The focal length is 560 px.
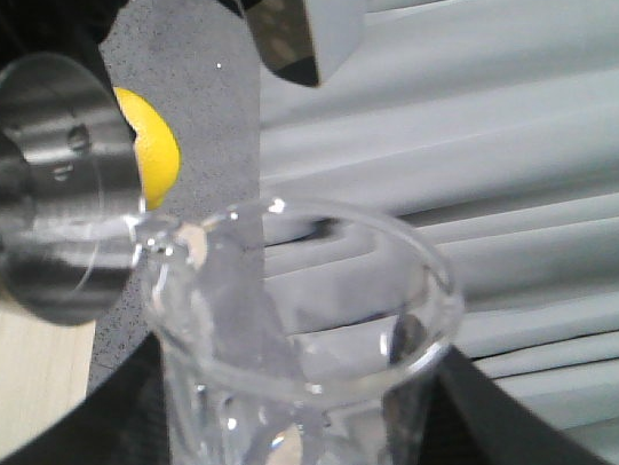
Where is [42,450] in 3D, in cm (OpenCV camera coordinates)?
(-3.3, 2.7, 7.1)

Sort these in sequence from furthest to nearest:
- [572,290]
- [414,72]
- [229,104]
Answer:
1. [414,72]
2. [229,104]
3. [572,290]

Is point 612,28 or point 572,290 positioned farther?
point 612,28

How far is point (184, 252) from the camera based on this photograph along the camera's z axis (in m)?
0.09

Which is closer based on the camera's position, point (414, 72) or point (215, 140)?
point (215, 140)

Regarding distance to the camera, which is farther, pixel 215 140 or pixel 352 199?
pixel 352 199

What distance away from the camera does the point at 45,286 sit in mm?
99

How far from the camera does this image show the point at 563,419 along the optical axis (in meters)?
0.56

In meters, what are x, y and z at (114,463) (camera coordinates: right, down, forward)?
(-0.023, 0.028, 0.069)

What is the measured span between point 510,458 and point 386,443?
0.058 ft

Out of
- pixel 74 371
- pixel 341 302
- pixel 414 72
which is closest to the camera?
pixel 341 302

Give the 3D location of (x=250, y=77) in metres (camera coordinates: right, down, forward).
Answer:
(-0.088, -0.228, 0.813)

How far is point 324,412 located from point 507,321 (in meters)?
0.57

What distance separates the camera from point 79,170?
0.11 m

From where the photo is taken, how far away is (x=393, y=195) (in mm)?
707

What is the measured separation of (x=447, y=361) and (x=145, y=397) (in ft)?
0.16

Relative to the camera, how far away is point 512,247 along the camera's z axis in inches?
24.64

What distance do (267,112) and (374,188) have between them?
22.4cm

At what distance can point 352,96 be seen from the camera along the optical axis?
2.637 ft

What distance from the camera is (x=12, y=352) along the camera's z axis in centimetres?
30.0

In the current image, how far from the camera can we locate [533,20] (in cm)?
73.5

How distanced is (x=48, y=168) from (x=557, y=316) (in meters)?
0.57

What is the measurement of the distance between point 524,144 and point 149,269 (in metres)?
0.66
